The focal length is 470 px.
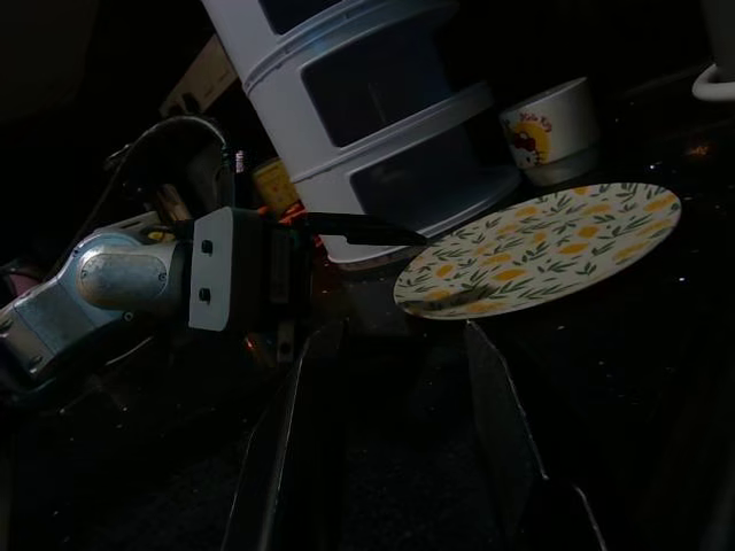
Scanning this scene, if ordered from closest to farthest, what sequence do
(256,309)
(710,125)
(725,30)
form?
(256,309), (725,30), (710,125)

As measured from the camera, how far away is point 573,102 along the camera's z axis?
1.322 feet

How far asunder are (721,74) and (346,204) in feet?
0.970

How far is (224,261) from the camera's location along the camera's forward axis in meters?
0.203

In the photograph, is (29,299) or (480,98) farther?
(480,98)

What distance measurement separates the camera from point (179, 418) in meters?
0.314

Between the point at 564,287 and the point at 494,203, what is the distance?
21.0cm

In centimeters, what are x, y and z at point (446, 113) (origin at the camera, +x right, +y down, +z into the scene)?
(7.0, -13.7, 40.1)

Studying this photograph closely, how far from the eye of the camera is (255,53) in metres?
0.412

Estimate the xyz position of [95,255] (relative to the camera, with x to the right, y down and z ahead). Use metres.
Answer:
(-0.139, -0.008, 0.237)

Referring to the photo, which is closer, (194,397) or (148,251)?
(148,251)

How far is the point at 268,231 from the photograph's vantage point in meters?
0.219

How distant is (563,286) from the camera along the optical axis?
235 mm

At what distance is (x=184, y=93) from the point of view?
87.7 centimetres

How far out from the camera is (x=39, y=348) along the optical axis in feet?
0.782

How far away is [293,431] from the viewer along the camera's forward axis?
0.230ft

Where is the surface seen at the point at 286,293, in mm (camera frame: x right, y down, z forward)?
(-38, 11, 223)

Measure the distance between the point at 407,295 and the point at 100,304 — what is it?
18.1 cm

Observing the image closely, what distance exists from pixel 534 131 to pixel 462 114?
7.0 cm

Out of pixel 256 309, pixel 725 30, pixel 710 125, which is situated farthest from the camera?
pixel 710 125

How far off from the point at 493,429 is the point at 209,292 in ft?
0.531

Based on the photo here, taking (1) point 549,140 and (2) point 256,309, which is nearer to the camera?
(2) point 256,309
